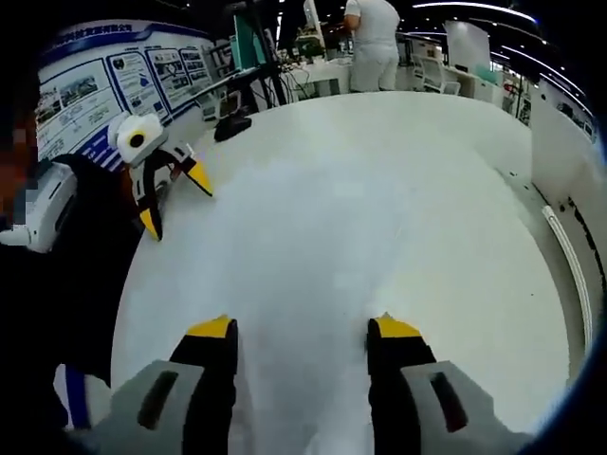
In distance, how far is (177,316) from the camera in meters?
0.149

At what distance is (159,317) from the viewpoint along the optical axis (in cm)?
15.0

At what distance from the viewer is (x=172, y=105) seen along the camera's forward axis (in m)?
1.817

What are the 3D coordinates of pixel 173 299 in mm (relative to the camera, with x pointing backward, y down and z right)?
(-162, 70, -131)

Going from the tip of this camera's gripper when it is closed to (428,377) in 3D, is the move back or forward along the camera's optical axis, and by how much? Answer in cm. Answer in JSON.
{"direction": "back", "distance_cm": 8.4}

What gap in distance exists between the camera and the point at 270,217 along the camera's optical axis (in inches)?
8.02

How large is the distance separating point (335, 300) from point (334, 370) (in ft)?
0.165

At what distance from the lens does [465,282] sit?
11.5 cm

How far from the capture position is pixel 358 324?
0.120 metres

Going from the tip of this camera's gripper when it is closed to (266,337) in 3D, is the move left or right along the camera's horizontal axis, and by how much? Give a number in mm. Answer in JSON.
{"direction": "left", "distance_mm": 37}

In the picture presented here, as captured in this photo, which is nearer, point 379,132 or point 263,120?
point 379,132

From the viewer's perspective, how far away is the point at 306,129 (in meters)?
0.336

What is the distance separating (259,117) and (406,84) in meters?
4.256

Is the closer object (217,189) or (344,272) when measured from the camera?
(344,272)

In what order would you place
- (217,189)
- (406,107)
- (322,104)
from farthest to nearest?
(322,104), (406,107), (217,189)

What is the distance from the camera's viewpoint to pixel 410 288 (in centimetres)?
12.7

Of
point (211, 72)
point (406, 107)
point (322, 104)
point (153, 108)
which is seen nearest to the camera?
point (406, 107)

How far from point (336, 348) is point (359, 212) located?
0.398ft

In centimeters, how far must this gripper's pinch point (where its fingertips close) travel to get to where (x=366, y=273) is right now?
4.6

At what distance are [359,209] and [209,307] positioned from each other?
165mm

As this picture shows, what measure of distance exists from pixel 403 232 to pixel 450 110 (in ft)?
1.551

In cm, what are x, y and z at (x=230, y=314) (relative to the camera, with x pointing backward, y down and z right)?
(-14.4, 6.8, -5.8)

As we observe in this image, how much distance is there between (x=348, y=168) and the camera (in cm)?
23.2

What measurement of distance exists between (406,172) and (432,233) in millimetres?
93

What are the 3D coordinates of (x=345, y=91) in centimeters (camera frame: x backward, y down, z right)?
(-158.0, -136.5, 42.1)

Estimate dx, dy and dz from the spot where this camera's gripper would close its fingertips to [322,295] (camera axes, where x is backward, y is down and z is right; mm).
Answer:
(-13, -8, 3)

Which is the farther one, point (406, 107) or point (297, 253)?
point (406, 107)
